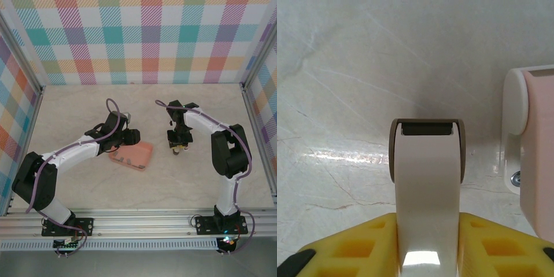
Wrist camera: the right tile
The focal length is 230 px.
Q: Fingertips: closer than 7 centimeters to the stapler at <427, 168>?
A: Yes.
